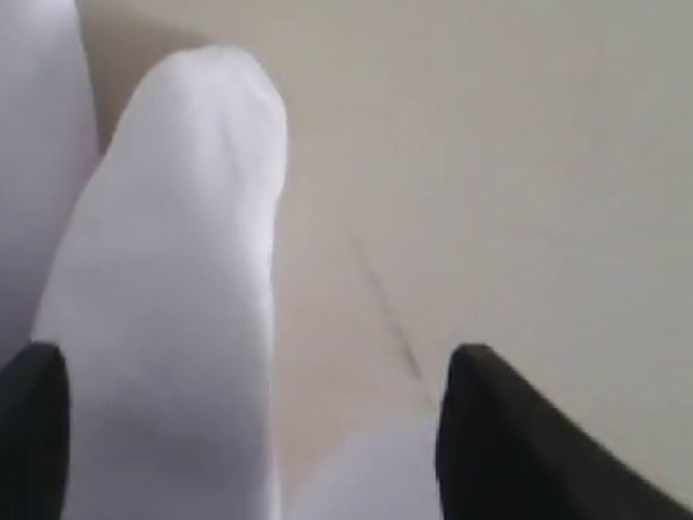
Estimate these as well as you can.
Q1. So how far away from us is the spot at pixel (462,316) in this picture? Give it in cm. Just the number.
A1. 19.1

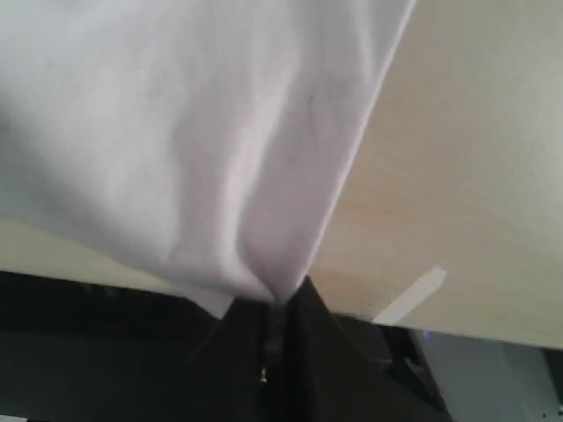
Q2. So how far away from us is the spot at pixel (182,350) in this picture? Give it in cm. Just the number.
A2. 22.4

